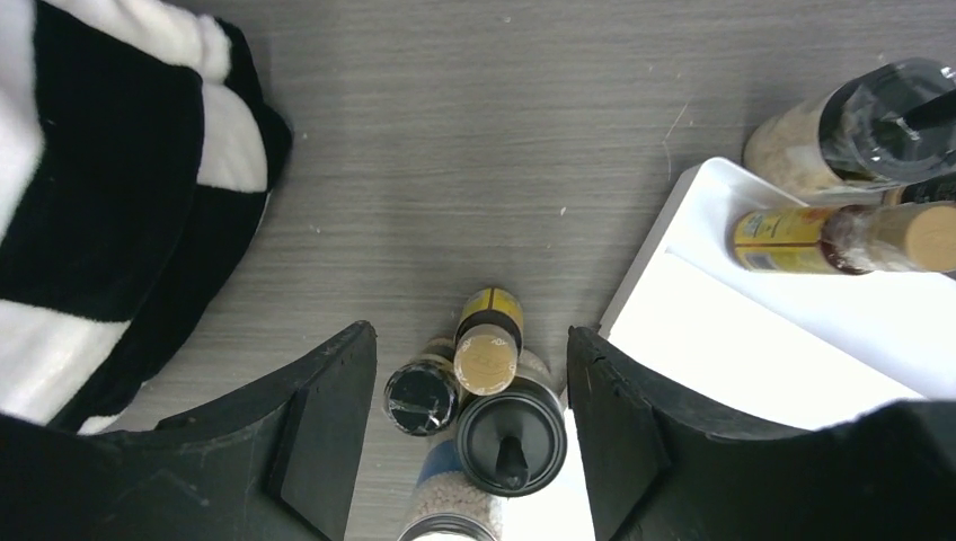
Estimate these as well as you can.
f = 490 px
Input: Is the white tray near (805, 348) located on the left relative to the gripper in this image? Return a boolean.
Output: False
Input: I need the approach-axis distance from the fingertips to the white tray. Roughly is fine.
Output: 10 cm forward.
